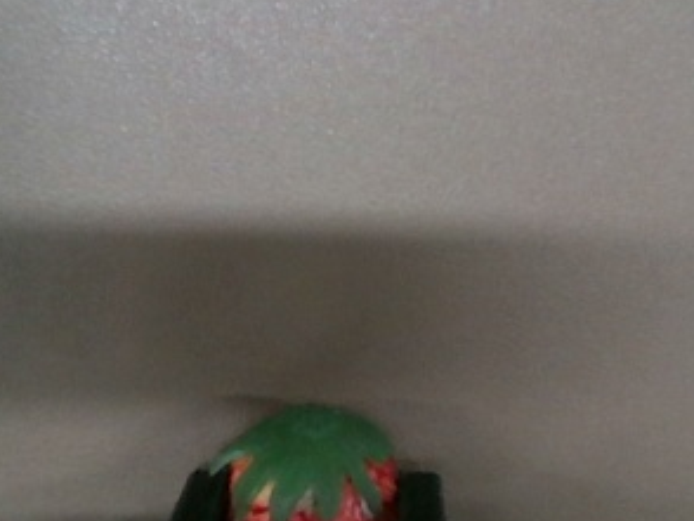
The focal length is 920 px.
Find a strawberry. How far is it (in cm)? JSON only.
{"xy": [317, 467], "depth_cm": 14.6}
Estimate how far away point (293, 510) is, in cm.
14.2
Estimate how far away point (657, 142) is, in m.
0.17
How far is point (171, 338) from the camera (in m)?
0.16
